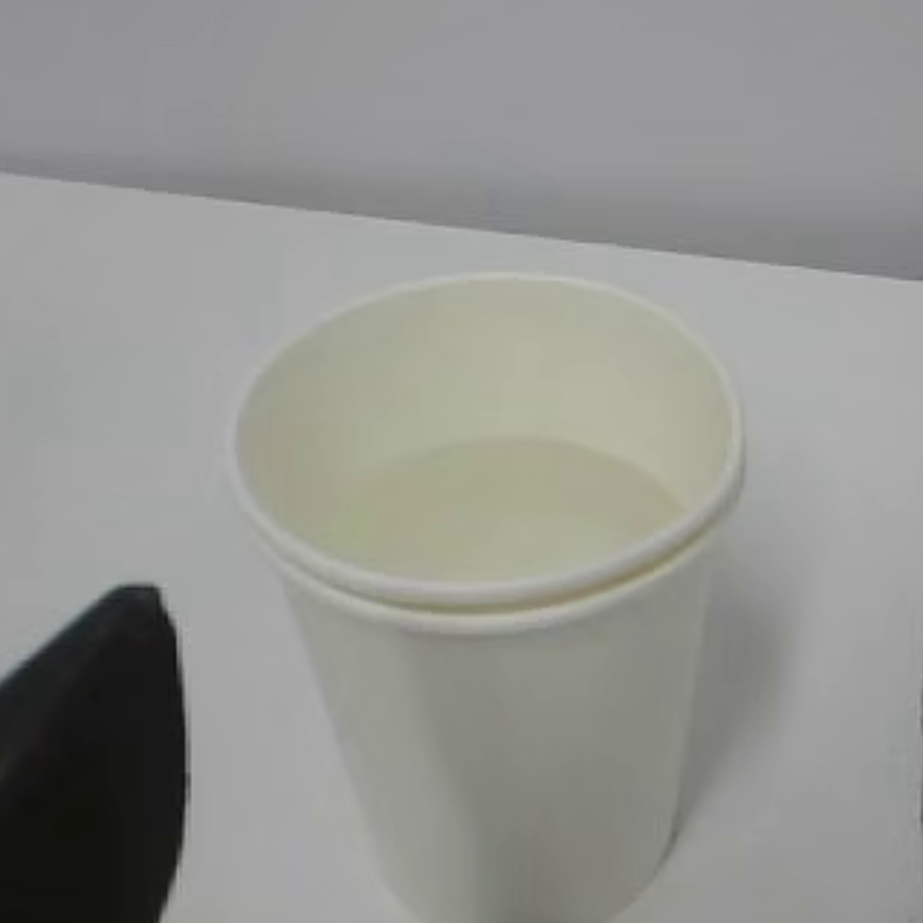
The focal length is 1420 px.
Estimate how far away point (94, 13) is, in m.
0.430
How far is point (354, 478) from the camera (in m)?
0.232
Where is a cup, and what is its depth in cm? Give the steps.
Pixel: (487, 464)
Edges: (425, 285), (652, 874)
Size in pixels = √((652 - 425)² + (874 - 285)²) = 631 px
Physical size ≈ 10.3 cm
Distance from the camera = focal length · physical size / size in pixels = 1420 · 10.3 / 631 = 23.2 cm
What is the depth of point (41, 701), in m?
0.096
